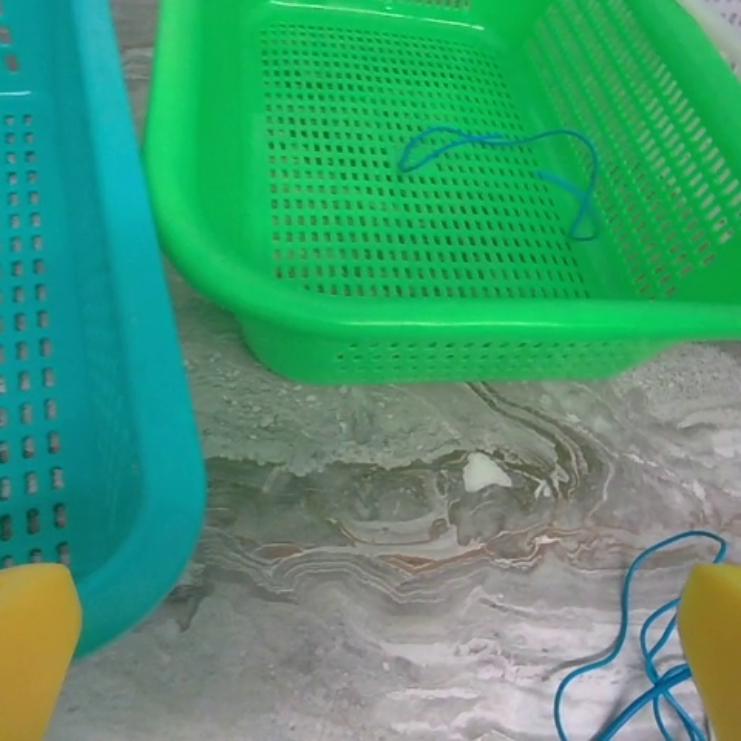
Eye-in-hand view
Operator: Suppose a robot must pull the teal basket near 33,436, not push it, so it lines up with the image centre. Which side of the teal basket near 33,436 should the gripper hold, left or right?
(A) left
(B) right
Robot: B
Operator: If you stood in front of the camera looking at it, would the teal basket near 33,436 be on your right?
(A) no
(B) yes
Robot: B
